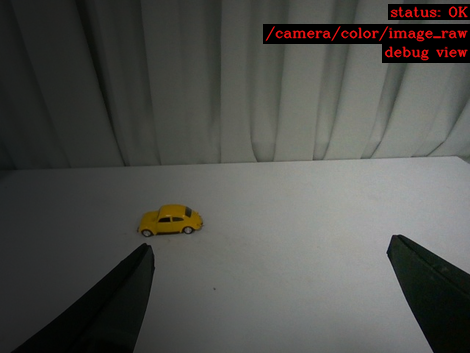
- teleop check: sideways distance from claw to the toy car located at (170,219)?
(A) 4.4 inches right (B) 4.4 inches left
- (B) 4.4 inches left
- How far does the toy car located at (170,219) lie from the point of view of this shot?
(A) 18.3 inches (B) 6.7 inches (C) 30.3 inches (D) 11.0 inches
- (A) 18.3 inches
